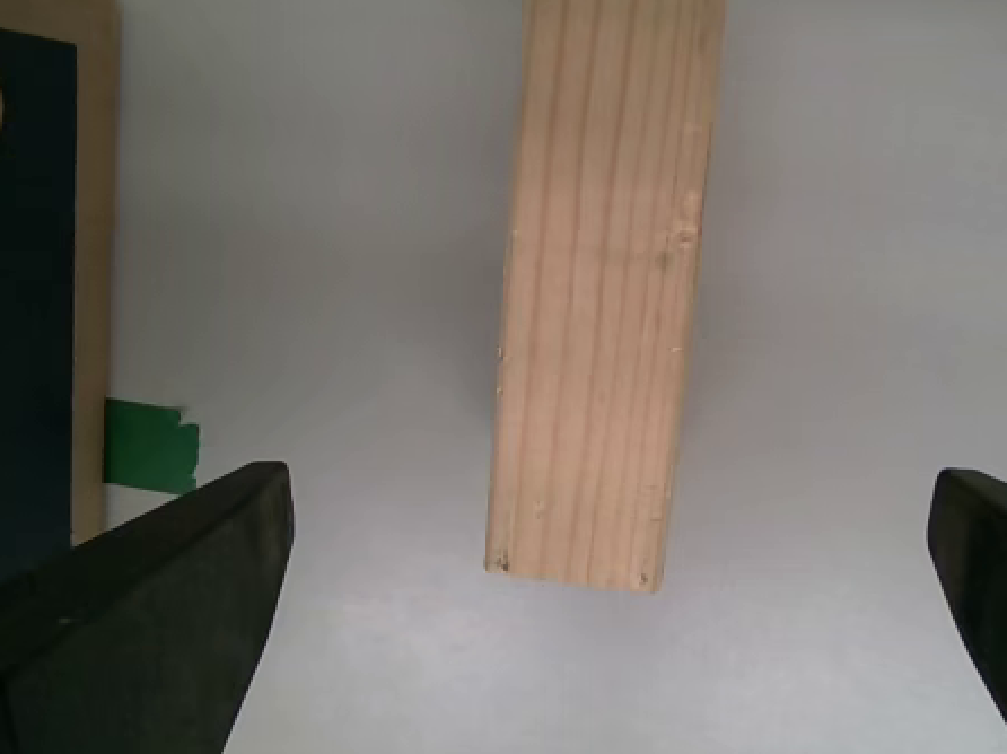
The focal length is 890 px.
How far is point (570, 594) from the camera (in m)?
0.246
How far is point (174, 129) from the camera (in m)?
0.233
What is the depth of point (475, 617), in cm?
25.1
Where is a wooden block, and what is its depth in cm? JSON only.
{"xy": [624, 5], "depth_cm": 15.5}
